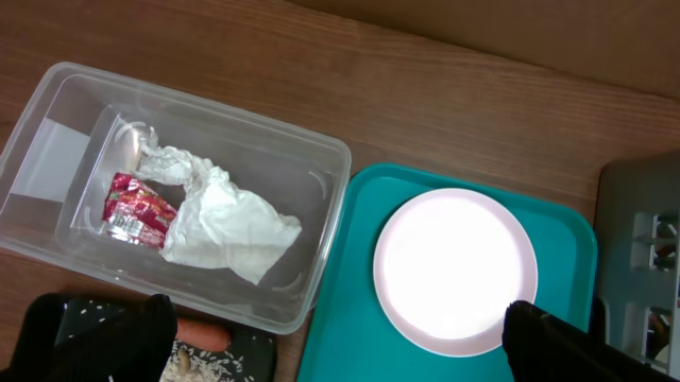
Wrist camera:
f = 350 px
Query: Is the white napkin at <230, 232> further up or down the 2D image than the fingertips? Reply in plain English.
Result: In the 2D image, the white napkin at <230, 232> appears further up.
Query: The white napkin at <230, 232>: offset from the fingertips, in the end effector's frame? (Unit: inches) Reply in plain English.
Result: In the gripper's own frame, the offset from the fingertips to the white napkin at <230, 232> is 4.8 inches left, 5.3 inches down and 9.7 inches forward.
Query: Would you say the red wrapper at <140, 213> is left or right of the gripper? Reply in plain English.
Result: The side of the gripper that the red wrapper at <140, 213> is on is the left.
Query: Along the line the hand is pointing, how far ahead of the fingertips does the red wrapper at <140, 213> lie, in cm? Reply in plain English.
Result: The remaining forward travel before the fingers are even with the red wrapper at <140, 213> is 26.1 centimetres.
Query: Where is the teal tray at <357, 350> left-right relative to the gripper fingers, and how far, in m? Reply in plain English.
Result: The sideways correction needed to align the end effector with the teal tray at <357, 350> is 0.019 metres right.
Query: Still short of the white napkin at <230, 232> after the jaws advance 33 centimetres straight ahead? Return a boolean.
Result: False
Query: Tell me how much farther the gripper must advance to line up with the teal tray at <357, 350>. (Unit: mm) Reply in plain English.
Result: The fingertips would come level with the teal tray at <357, 350> after a forward move of 202 millimetres.
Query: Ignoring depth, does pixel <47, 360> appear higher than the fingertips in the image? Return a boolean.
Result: False.
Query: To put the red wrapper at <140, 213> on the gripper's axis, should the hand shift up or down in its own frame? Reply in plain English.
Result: To aim directly at the red wrapper at <140, 213>, the end effector must shift, in its own frame, down.
